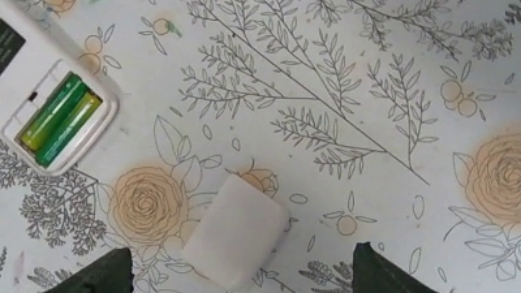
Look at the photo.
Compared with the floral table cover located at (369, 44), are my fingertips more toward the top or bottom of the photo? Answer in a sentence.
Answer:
The fingertips are closer to the bottom edge than the floral table cover located at (369, 44).
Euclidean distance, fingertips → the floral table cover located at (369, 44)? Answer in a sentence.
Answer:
It's 135 mm.
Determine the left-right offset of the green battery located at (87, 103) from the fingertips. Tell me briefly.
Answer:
About 74 mm to the left.
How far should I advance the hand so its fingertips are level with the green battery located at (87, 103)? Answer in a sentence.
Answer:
The green battery located at (87, 103) is 107 mm ahead.
